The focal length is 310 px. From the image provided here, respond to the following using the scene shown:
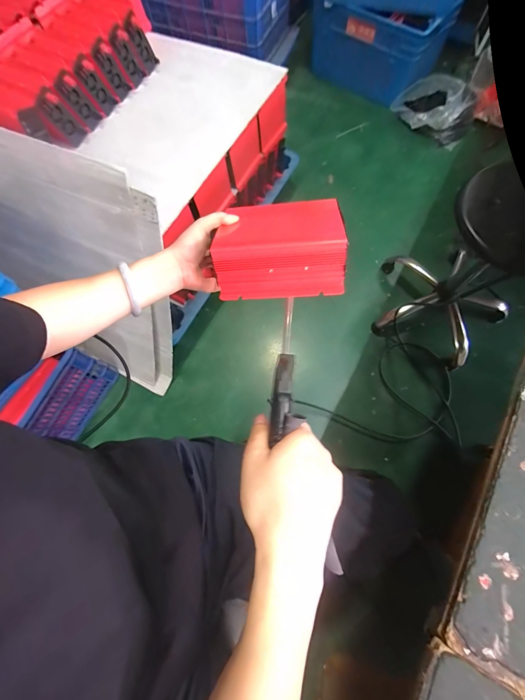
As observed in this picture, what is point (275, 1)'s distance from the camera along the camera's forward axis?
3.947 feet

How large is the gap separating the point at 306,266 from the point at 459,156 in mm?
1407

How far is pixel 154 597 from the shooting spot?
276mm

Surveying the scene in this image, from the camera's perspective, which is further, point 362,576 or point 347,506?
point 362,576

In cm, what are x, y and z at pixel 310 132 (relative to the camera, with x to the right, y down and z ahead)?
(21.8, -98.2, 138.4)

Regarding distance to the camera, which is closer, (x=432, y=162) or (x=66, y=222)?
(x=66, y=222)

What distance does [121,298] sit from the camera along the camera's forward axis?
1.271 ft

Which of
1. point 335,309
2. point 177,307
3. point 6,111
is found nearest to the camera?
point 6,111

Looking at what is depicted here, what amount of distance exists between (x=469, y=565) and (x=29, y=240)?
1161 millimetres

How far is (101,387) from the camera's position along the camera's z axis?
1.032 metres

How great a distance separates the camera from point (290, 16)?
1.540 metres

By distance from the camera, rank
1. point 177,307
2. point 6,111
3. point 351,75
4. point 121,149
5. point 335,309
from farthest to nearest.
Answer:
point 351,75, point 335,309, point 177,307, point 121,149, point 6,111

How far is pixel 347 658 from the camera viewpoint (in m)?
0.764

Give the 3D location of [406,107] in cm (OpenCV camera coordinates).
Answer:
(59.9, -101.1, 128.1)

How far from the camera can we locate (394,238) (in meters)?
1.197

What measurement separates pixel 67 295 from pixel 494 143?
1.676 metres

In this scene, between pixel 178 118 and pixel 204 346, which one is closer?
pixel 178 118

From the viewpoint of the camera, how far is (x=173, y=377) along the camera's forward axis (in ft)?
3.574

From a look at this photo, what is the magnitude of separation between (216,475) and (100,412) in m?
0.811

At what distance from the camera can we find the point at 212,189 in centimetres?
85.4

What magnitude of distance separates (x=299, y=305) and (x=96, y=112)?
33.81 inches

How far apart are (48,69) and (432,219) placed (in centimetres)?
124.4

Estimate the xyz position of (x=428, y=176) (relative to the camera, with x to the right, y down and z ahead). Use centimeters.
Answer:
(65.8, -68.9, 122.1)
